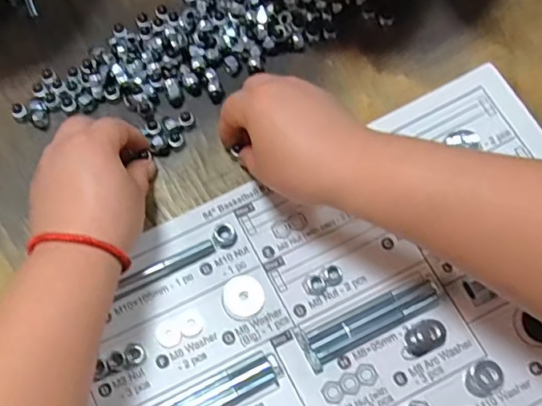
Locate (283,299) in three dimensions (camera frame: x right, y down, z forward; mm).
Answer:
(9, 69, 397)

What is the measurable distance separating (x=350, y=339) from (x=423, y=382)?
56mm

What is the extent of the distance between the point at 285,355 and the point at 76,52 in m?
0.301

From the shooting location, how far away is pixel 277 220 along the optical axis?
16.47 inches

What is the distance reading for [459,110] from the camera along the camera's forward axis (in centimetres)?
45.1

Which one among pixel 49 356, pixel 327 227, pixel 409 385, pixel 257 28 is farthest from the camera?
pixel 257 28

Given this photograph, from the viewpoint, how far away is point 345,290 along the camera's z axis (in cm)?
40.1

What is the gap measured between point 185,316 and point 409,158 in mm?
185

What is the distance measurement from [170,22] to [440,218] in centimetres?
28.8

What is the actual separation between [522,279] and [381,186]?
0.089 metres

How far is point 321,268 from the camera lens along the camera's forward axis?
15.91 inches

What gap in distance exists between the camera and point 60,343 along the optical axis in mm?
284

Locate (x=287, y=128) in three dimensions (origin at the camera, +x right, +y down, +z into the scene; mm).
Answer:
(10, -46, 348)

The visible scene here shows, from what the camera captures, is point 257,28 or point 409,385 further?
point 257,28

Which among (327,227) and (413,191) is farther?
(327,227)

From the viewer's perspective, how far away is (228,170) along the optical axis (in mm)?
435

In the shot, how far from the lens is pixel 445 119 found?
1.469 ft

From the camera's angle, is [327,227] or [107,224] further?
[327,227]

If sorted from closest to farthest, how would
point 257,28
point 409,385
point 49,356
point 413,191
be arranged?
1. point 49,356
2. point 413,191
3. point 409,385
4. point 257,28

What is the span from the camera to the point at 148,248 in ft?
1.322

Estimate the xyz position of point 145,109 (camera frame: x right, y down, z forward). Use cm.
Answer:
(-10.0, -7.4, 44.1)

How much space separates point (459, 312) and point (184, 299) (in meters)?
0.193

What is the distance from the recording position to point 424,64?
1.578 feet
